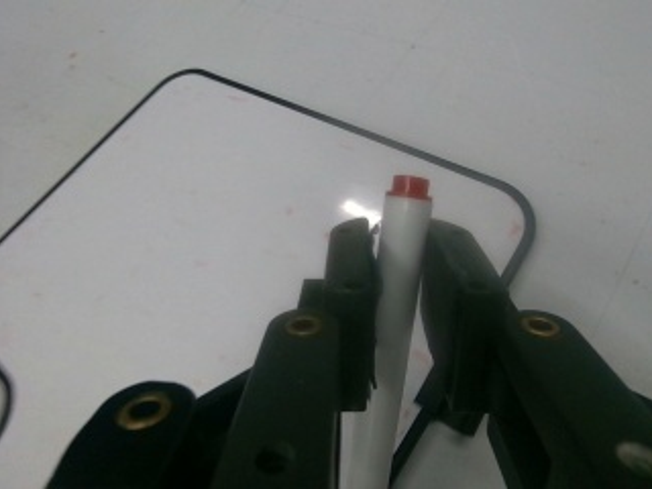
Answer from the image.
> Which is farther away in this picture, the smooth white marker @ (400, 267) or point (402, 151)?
Looks like point (402, 151).
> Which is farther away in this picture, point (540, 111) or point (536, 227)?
Looks like point (540, 111).
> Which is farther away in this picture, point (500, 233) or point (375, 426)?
Looks like point (500, 233).
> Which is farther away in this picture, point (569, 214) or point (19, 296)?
Looks like point (19, 296).
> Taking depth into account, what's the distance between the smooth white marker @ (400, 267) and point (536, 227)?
The distance is about 7.8 cm.
